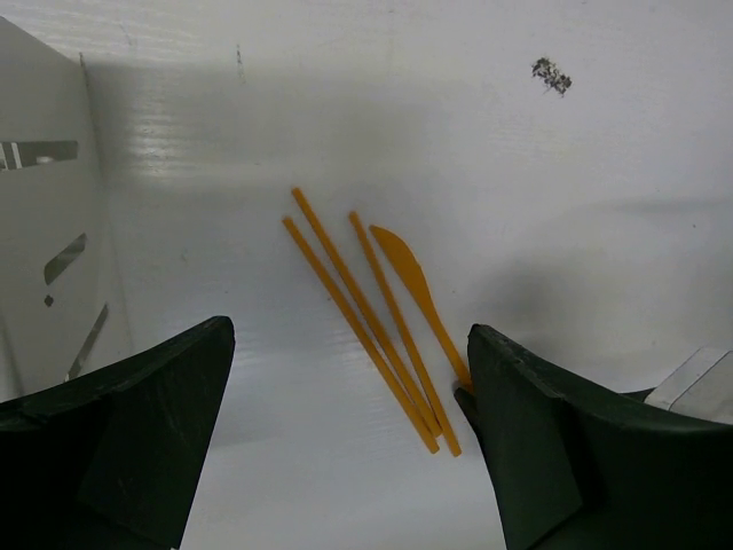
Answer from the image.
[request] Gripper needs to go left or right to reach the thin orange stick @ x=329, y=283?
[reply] left
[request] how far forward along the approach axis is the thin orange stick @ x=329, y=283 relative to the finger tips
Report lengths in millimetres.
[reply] 74 millimetres
